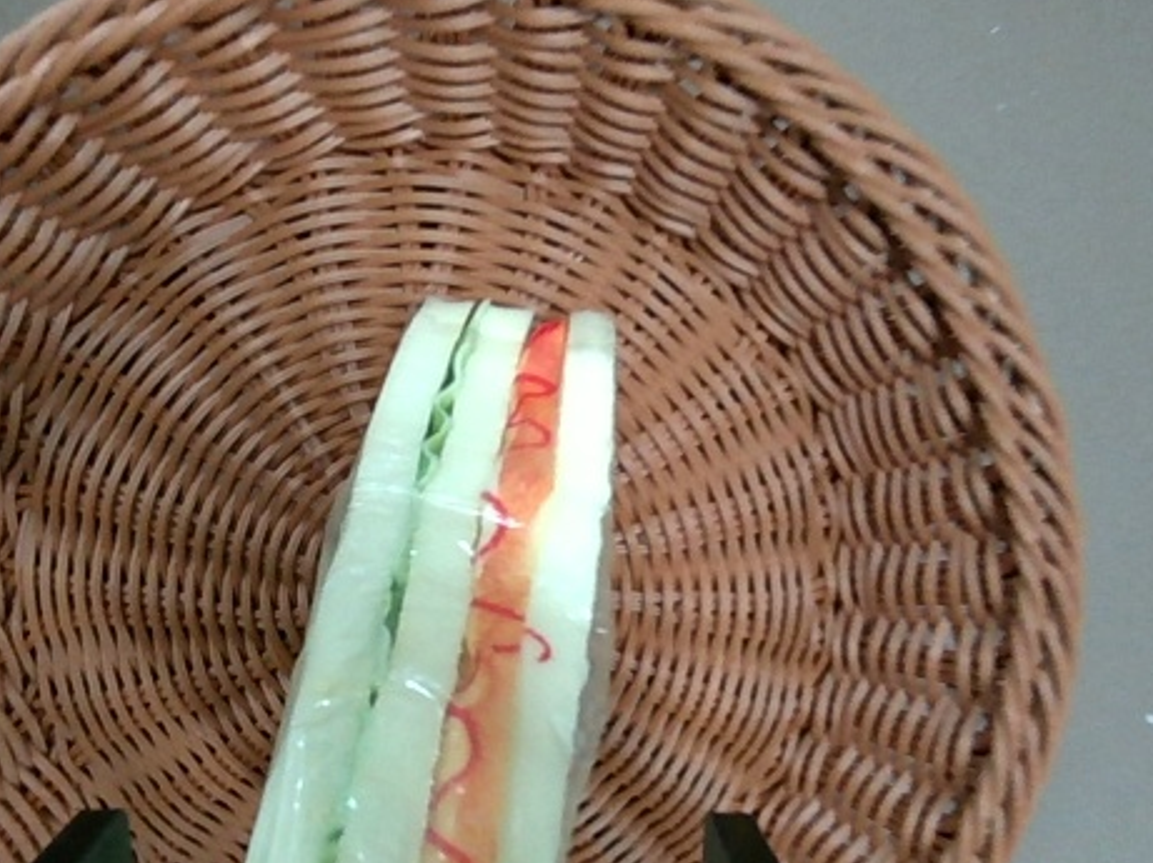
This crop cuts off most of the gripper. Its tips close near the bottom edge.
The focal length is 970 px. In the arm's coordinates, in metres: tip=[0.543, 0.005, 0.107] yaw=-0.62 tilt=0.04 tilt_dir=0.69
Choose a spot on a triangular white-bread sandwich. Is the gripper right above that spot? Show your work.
Triangular white-bread sandwich: pixel (443, 729)
Going straight down, the gripper lands at: (425, 826)
Error right in the picture ~ 0.003 m
Error up in the picture ~ 0.017 m
Picture right, in the arm's axes = (cos(yaw), sin(yaw)) = (cos(-0.62), sin(-0.62)) = (0.814, -0.581)
Picture up, in the arm's axes = (-sin(yaw), cos(yaw)) = (0.581, 0.814)
Move = error right * picture right + error up * picture up = 0.003 * (0.814, -0.581) + 0.017 * (0.581, 0.814) = (0.012, 0.012) m
New position = tip + move = (0.543, 0.005) + (0.012, 0.012) = (0.555, 0.017) m
Distance to move = sqrt(0.012**2 + 0.012**2) = 0.017 m
Lined up (within 0.02 m)? 0.017 < 0.02, so yes
